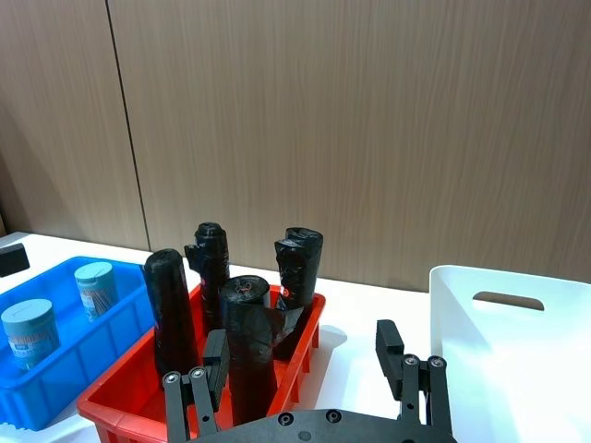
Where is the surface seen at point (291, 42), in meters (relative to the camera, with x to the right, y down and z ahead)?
(-0.004, -0.265, 0.535)

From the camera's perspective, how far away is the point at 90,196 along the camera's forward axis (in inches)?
30.02

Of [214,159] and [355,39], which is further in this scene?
[214,159]

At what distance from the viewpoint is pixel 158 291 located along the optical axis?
1.197 feet

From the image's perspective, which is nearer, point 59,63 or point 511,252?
point 511,252

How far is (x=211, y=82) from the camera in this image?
59.6cm

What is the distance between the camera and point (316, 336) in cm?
47.6

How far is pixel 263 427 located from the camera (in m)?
0.105

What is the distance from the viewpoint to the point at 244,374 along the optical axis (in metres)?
0.335

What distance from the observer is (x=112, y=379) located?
0.347 meters

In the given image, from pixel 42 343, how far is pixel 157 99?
16.63 inches

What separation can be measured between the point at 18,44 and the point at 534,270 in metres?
0.985

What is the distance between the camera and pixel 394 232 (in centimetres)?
58.9

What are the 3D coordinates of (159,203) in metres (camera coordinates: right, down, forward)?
(-0.265, -0.036, 0.715)

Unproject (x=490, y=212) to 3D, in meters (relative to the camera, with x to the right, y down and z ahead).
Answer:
(0.290, -0.014, 0.533)

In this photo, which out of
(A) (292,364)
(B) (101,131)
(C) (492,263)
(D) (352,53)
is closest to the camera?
(A) (292,364)

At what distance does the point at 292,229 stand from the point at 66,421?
1.044 feet

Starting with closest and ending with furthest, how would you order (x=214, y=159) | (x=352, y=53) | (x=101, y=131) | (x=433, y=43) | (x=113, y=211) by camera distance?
(x=433, y=43), (x=352, y=53), (x=214, y=159), (x=101, y=131), (x=113, y=211)

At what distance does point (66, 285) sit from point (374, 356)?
47.6 cm

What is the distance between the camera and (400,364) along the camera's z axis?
5.62 inches

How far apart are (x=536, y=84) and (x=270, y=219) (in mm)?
435

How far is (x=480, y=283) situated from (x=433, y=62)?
297 mm

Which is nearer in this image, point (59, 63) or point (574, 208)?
point (574, 208)
